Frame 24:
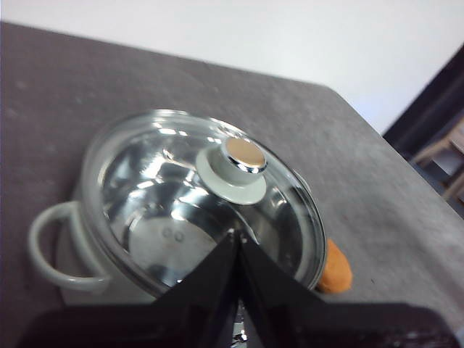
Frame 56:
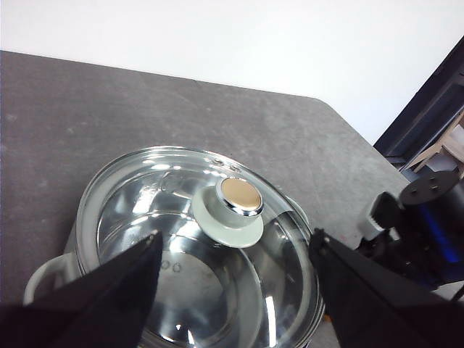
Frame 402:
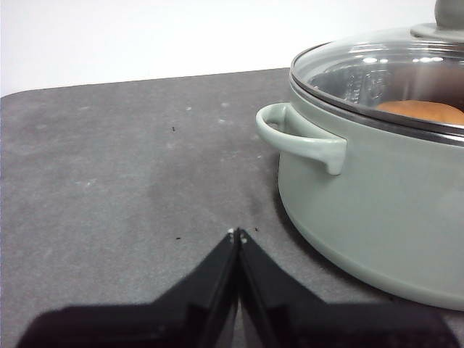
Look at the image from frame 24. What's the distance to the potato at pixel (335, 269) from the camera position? 47.4 cm
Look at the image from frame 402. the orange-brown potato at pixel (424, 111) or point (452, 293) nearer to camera Point (452, 293)
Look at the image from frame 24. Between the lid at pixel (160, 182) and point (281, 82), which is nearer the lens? The lid at pixel (160, 182)
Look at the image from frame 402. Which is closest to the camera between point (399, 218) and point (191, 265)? Point (399, 218)
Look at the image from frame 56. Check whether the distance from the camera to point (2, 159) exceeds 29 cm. Yes
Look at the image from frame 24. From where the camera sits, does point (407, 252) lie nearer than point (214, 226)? No
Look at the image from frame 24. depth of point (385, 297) 52.8 cm
